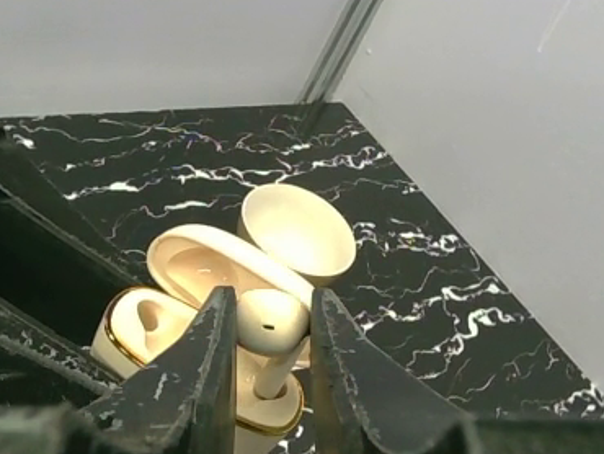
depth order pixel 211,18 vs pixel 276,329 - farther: pixel 211,18
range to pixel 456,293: 29 inches
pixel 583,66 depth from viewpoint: 26 inches
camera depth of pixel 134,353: 6 inches
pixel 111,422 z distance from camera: 3 inches
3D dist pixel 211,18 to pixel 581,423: 29 inches
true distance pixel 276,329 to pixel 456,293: 24 inches
